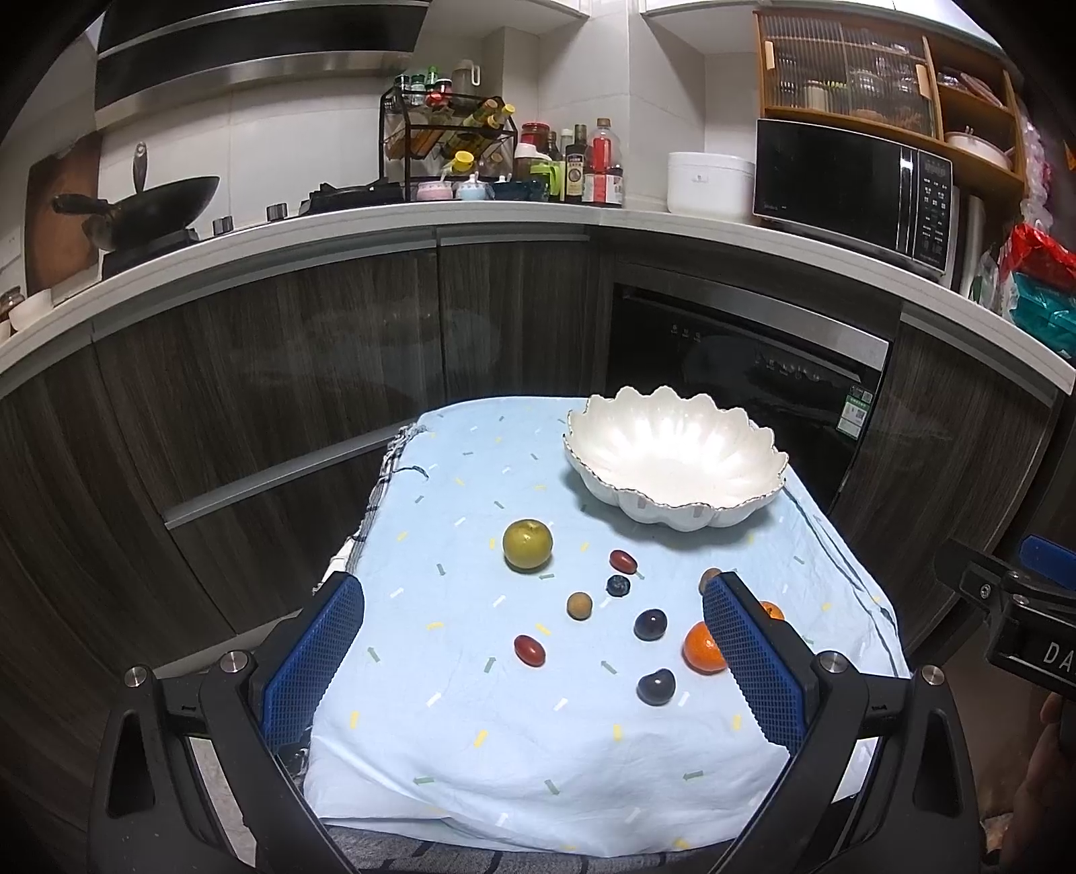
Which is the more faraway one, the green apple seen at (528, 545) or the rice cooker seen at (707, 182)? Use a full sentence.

Measured from the camera, the farther of the green apple seen at (528, 545) and the rice cooker seen at (707, 182) is the rice cooker.

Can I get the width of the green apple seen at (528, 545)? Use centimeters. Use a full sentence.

The true width of the green apple seen at (528, 545) is 4.7cm.

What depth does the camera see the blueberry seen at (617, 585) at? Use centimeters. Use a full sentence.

The distance from the camera to the blueberry seen at (617, 585) is 35.9cm.

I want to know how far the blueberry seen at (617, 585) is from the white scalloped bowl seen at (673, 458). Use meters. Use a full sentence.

The 3D distance between the blueberry seen at (617, 585) and the white scalloped bowl seen at (673, 458) comes to 0.254m.

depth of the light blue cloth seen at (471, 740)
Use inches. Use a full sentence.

The depth of the light blue cloth seen at (471, 740) is 9.5in.

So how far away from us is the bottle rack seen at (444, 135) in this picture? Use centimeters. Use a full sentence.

The range from the camera to the bottle rack seen at (444, 135) is 83.1cm.

